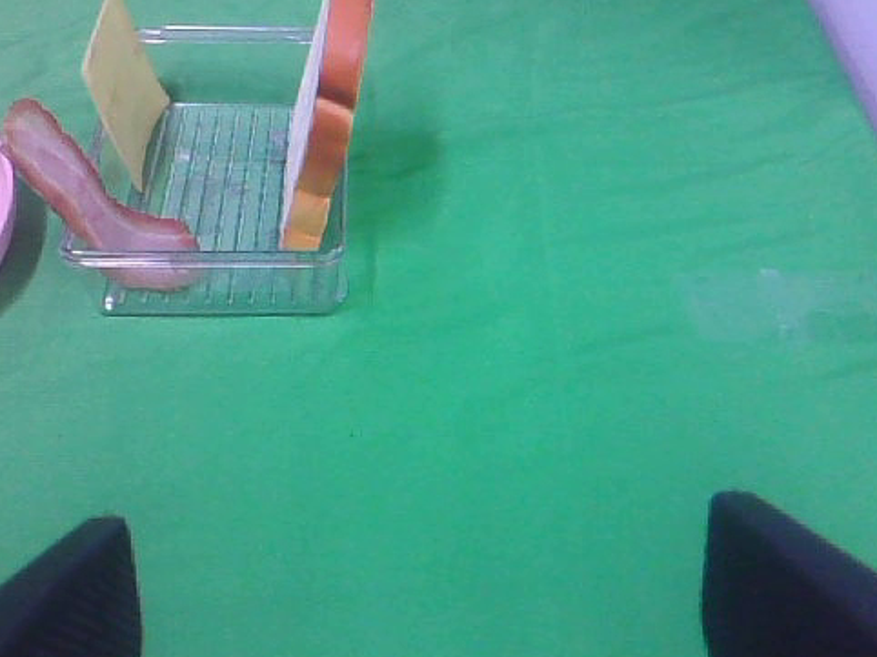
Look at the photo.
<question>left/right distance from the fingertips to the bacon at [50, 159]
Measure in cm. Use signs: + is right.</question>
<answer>-16.0</answer>
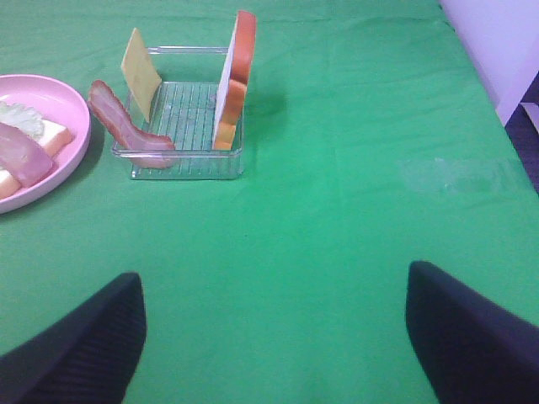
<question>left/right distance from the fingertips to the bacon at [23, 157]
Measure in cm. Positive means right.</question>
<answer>-24.9</answer>
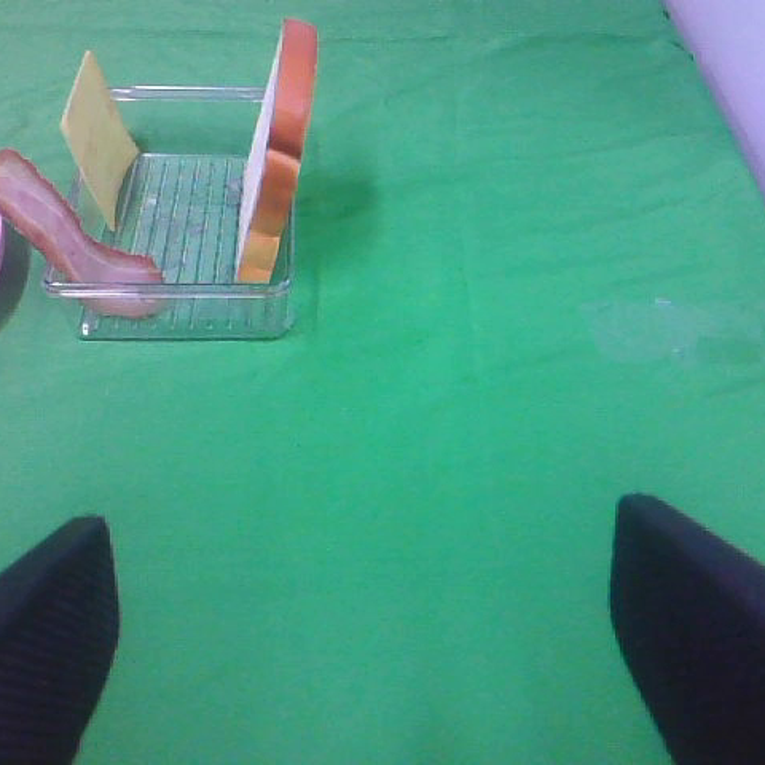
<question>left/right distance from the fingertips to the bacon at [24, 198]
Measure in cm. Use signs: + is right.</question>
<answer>-16.5</answer>
